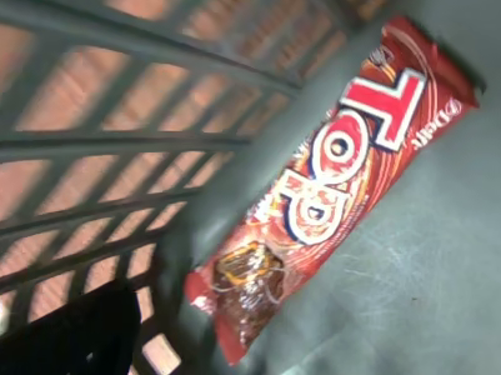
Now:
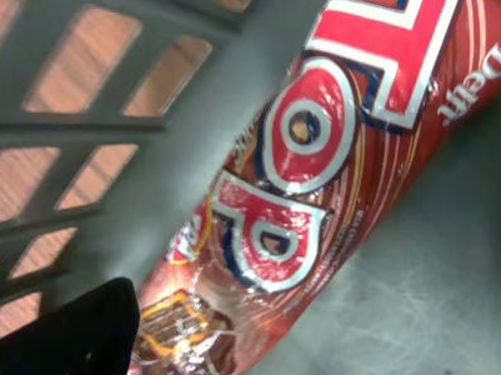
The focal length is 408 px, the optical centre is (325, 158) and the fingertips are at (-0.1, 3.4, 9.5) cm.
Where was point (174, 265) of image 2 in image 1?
[250, 226]
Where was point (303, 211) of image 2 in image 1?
[335, 194]
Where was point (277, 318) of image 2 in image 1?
[311, 262]
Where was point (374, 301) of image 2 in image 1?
[370, 254]
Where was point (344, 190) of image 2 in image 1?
[358, 183]
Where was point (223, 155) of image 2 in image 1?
[283, 160]
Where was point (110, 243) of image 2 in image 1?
[200, 214]
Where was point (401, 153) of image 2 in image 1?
[391, 163]
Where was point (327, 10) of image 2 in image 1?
[354, 84]
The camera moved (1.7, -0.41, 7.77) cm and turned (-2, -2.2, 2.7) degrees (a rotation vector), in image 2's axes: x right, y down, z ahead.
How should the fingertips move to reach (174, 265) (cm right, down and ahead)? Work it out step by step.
Same point in image 1: (250, 226)
Lens distortion: small
Corrected for the turn = (250, 226) rotated by (2, 2.2, -2.7) degrees = (269, 214)
Parallax in x = 269 - 174 = 95 px
Pixels from centre = 269 - 325 = -56 px
Depth = (focal length * move right - pixels from centre * move ahead) / parallax = (408 * 1.7 - (-56) * 7.77) / 95 = (693.6 - (-435.12)) / 95 = 1128.72 / 95 = 11.9 cm
Right of the camera = (x - centre x) * depth / focal length = (174 - 325) * 11.9 / 408 = -4.4 cm
Down from the camera = (y - centre y) * depth / focal length = (265 - 158) * 11.9 / 408 = 3.1 cm
From the fingertips = (right, down, depth) - fingertips = (-4.4, 3.1, 11.9) - (-0.1, 3.4, 9.5) = (-4.3, -0.3, 2.4) cm
Is that point where the fingertips would close? no
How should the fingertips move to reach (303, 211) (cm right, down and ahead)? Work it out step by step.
Same point in image 1: (335, 194)
Lens distortion: small
Corrected for the turn = (335, 194) rotated by (2, 2.2, -2.7) degrees = (352, 179)
Parallax in x = 352 - 303 = 49 px
Pixels from centre = 352 - 325 = 27 px
Depth = (focal length * move right - pixels from centre * move ahead) / parallax = (408 * 1.7 - 27 * 7.77) / 49 = (693.6 - 209.79) / 49 = 483.81 / 49 = 9.9 cm
Right of the camera = (x - centre x) * depth / focal length = (303 - 325) * 9.9 / 408 = -0.5 cm
Down from the camera = (y - centre y) * depth / focal length = (211 - 158) * 9.9 / 408 = 1.3 cm
From the fingertips = (right, down, depth) - fingertips = (-0.5, 1.3, 9.9) - (-0.1, 3.4, 9.5) = (-0.4, -2.1, 0.4) cm
Is that point where the fingertips would close? maybe
